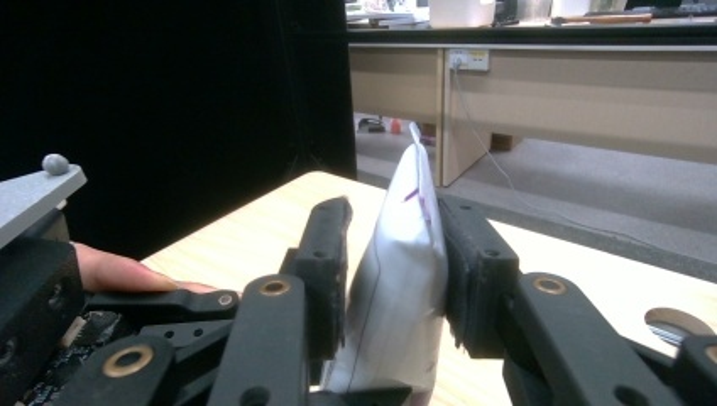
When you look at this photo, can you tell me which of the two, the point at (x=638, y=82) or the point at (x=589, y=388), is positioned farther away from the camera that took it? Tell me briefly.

Probably the point at (x=638, y=82).

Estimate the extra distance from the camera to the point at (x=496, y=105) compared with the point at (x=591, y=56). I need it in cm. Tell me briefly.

28 cm more distance.

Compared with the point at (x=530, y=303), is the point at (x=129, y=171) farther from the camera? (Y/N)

Y.

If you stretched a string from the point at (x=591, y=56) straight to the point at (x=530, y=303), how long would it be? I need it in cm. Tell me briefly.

About 153 cm.

